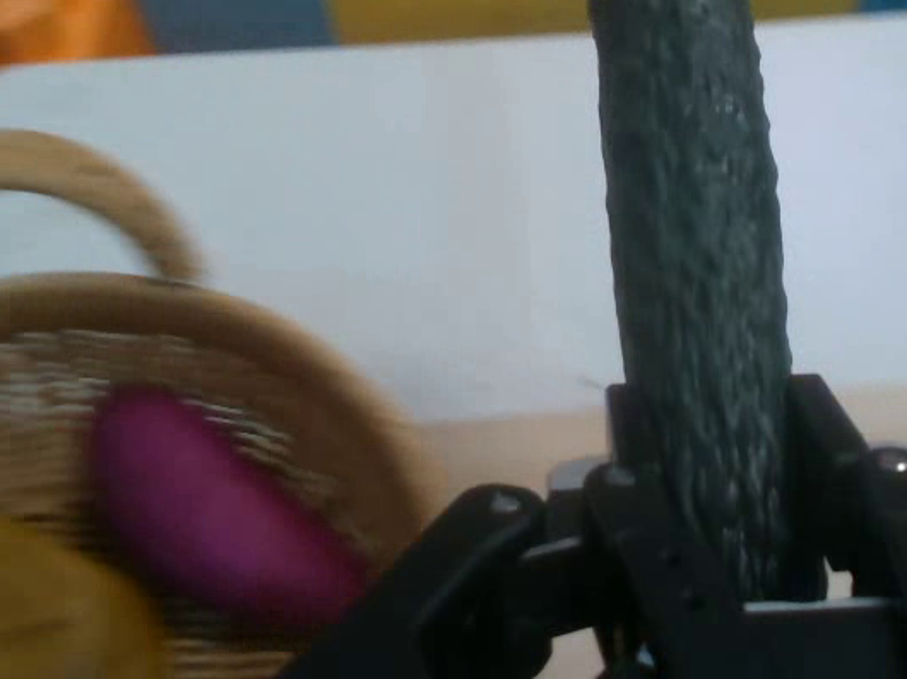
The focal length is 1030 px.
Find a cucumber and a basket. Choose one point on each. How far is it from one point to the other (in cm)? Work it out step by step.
Cucumber: pixel (688, 250), depth ~ 15.7 cm
Basket: pixel (240, 356), depth ~ 35.0 cm
Difference across the image ~ 12.6 cm
Depth difference = 35.0 - 15.7 = 19.3 cm
Total distance = sqrt(difference across the image**2 + depth difference**2) = sqrt(12.6**2 + 19.3**2) = 23.0 cm
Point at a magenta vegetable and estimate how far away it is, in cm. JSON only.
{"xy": [204, 498], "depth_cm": 32.6}
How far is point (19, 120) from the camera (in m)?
0.52
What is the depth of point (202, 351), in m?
0.35
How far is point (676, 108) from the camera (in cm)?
16.0
